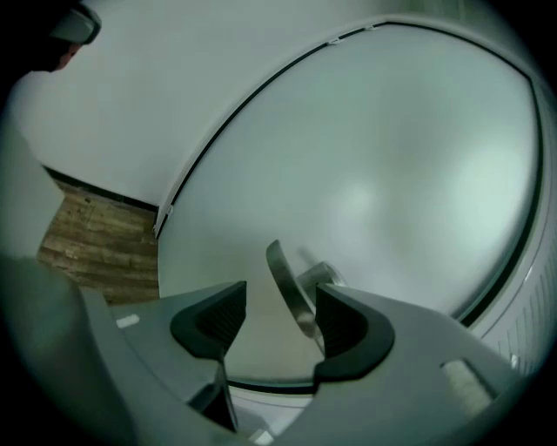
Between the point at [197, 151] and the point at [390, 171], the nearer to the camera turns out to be the point at [390, 171].
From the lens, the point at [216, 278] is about 287 mm away.
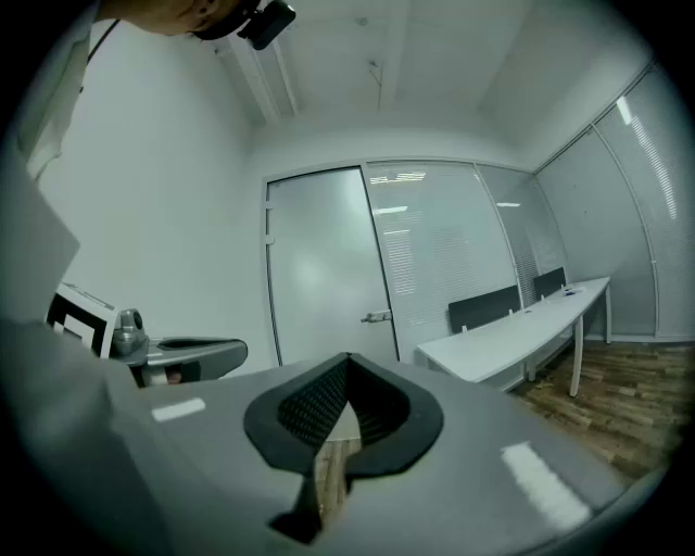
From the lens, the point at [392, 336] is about 1090 mm away.
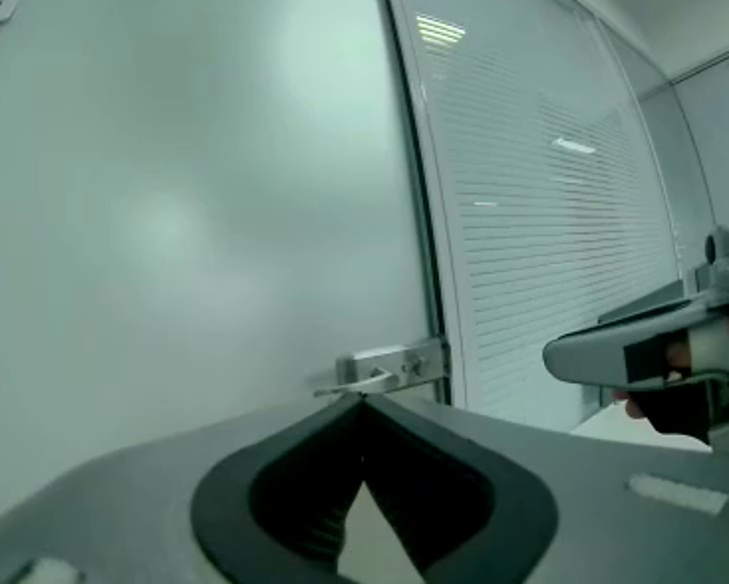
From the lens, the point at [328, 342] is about 446 mm away.
